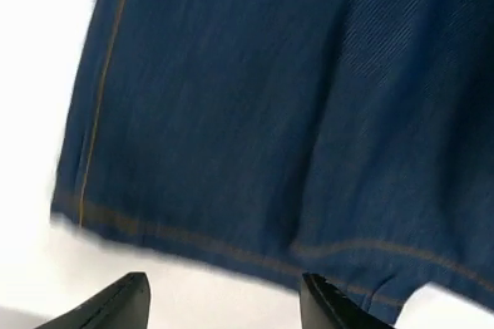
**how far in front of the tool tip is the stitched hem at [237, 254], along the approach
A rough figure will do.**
4 centimetres.

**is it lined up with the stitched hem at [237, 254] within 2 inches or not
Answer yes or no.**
Yes.

